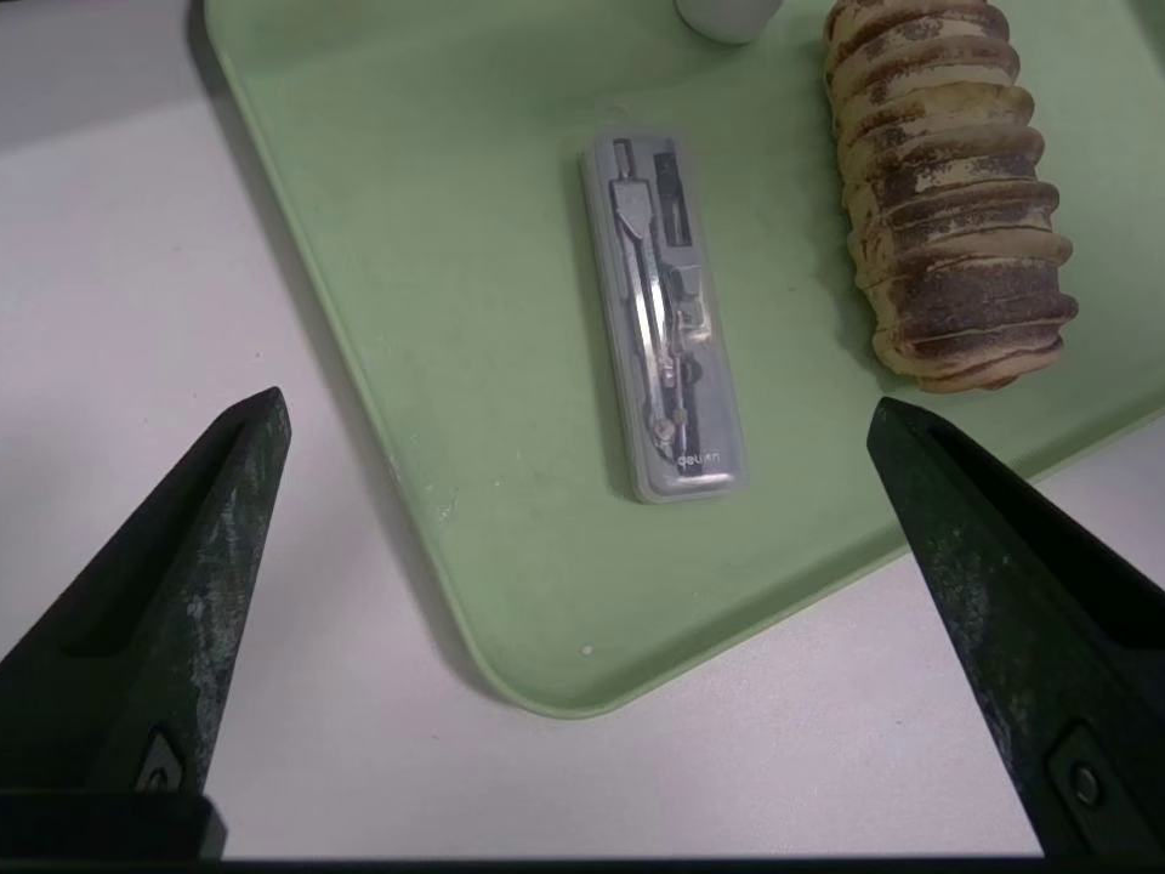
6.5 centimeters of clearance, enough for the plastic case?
yes
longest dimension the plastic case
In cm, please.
Maybe 12.0 centimeters.
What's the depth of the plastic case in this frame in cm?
Its depth is about 25.2 centimeters.
